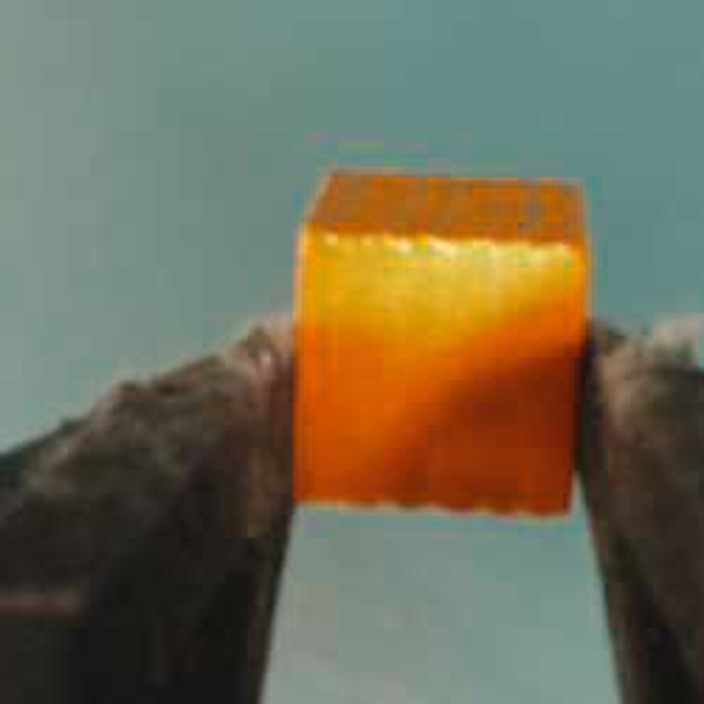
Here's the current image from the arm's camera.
Query: Does a 0.4 inches opening suffice to grasp the block across its width? Answer in JSON.
Result: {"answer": false}
